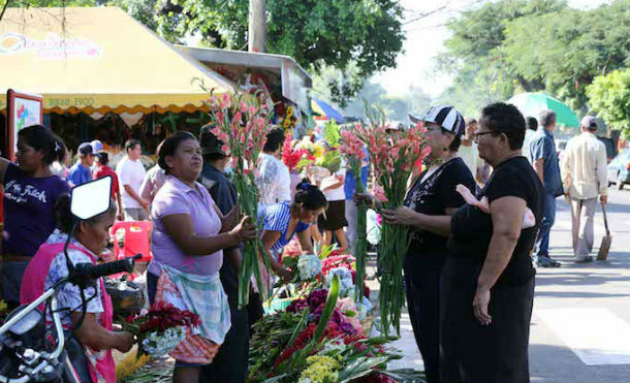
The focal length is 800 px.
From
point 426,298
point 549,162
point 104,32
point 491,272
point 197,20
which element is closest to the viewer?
point 491,272

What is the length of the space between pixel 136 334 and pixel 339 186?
8050 mm

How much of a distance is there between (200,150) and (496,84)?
57.2 meters

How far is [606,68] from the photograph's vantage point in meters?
41.6

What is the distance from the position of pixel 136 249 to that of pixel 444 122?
638 centimetres

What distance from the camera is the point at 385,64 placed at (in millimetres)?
25891

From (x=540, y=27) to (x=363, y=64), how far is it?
23.9 meters

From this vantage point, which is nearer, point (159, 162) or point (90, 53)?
point (159, 162)

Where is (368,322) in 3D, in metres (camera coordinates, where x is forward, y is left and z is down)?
(6.66, -0.44, 1.09)

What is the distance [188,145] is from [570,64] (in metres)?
41.3

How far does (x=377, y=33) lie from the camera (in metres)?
24.8

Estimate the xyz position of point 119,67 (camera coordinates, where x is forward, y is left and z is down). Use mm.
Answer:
(12977, 3169, -2007)

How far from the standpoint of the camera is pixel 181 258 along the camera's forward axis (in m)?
4.16

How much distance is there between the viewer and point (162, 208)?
4.13 metres

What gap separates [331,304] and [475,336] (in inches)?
56.9

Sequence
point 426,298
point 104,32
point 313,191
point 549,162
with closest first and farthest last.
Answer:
1. point 426,298
2. point 313,191
3. point 549,162
4. point 104,32

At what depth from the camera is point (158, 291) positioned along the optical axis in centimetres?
411

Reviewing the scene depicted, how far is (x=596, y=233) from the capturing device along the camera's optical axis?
49.5 feet

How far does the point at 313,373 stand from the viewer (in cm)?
491

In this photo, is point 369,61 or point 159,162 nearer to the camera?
point 159,162

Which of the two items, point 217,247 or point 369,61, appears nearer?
point 217,247

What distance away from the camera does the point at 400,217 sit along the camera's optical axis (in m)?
4.66

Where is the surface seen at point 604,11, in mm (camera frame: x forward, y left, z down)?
(41906, -15151, -9398)
